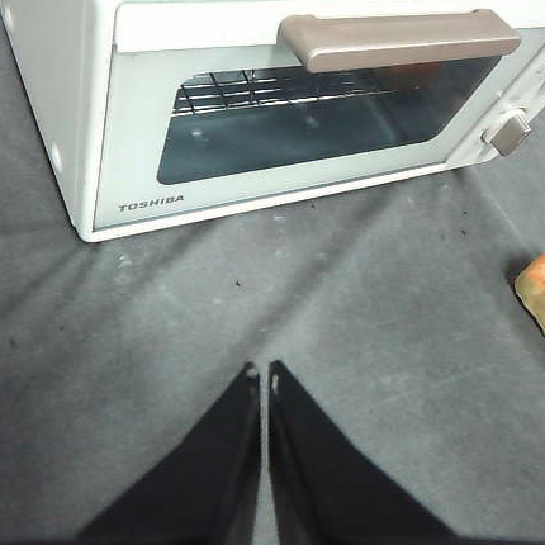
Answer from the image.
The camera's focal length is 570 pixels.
| the handle near 330,44 left-right relation to gripper | right |
| the handle near 330,44 along-axis offset from the fingertips | 15 cm |
| Cam-frame end effector up/down to face the handle near 330,44 | up |
